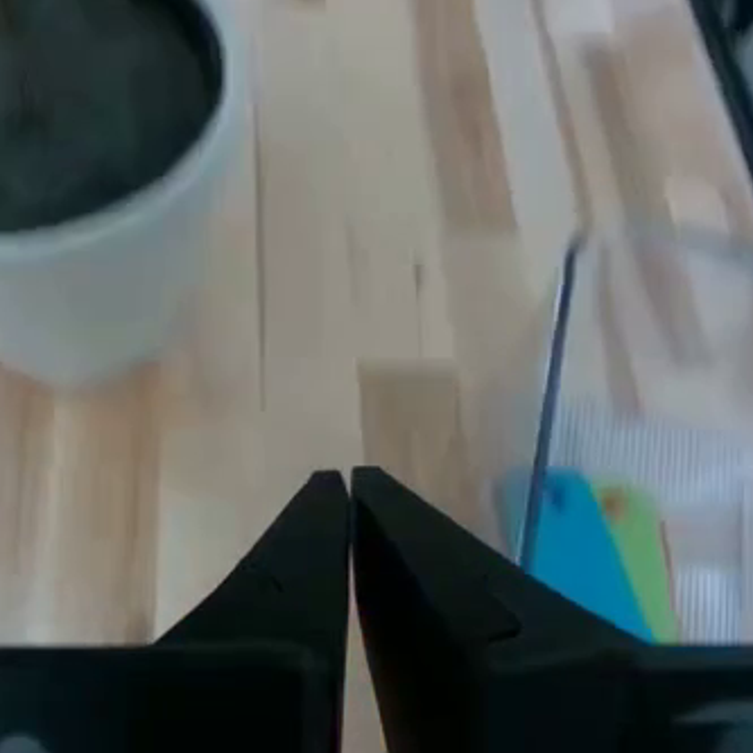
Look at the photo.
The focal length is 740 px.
How far in front of the end effector tip, along its axis, is the white pot at (3, 166)?
[A] 123 mm
[B] 84 mm
Answer:
A
I'm trying to aim at the white pot at (3, 166) — tell me the sideways and up/down shift.
[A] left: 91 mm; down: 40 mm
[B] left: 91 mm; up: 40 mm
[C] right: 91 mm; up: 40 mm
[D] right: 91 mm; down: 40 mm
Answer:
B
